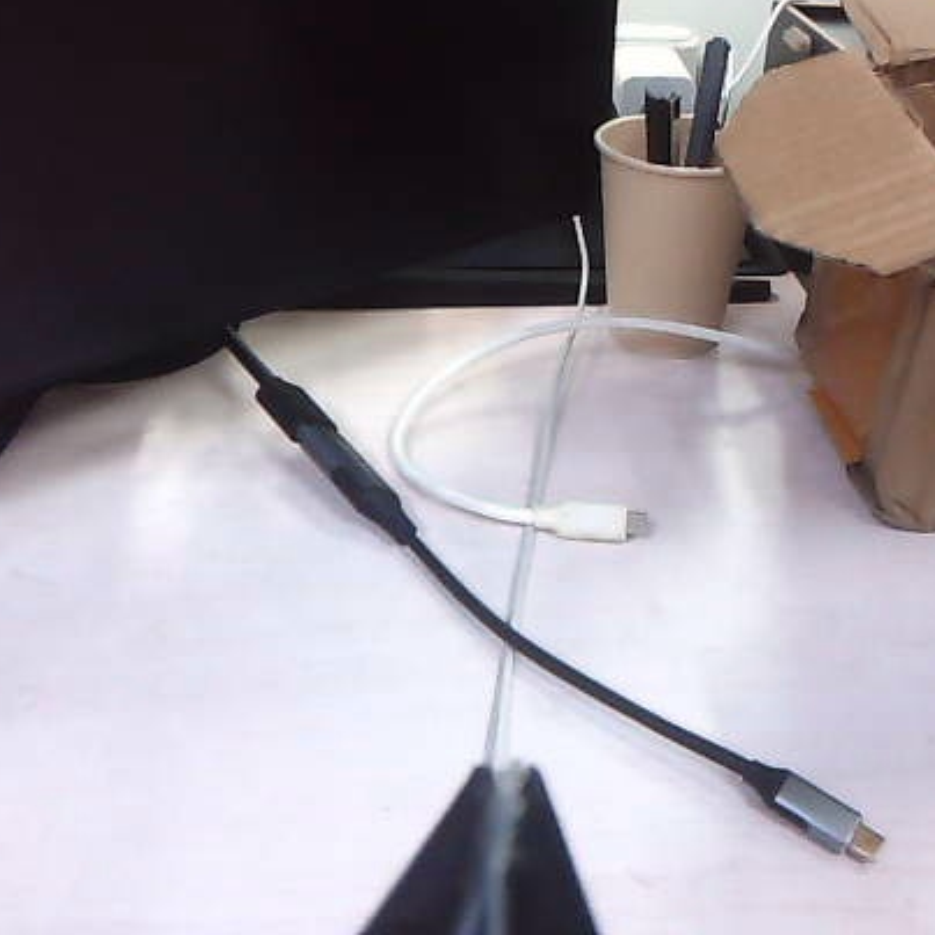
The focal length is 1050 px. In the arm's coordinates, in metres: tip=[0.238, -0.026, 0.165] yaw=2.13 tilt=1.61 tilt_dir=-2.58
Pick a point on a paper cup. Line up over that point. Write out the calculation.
Paper cup: at (669, 237)
Spot straight below the gripper: below the picture
Offset right in the picture ~ 0.033 m
Offset up in the picture ~ 0.357 m
Picture right, in the arm's axes = (cos(yaw), sin(yaw)) = (cos(2.13), sin(2.13)) = (-0.531, 0.848)
Picture up, in the arm's axes = (-sin(yaw), cos(yaw)) = (-0.848, -0.531)
Move = offset right * picture right + offset up * picture up = 0.033 * (-0.531, 0.848) + 0.357 * (-0.848, -0.531) = (-0.320, -0.162) m
New position = tip + move = (0.238, -0.026) + (-0.320, -0.162) = (-0.082, -0.188) m
Distance to move = sqrt((-0.320)**2 + (-0.162)**2) = 0.359 m
Lined up already (within 0.02 m)? 0.359 >= 0.02, so no
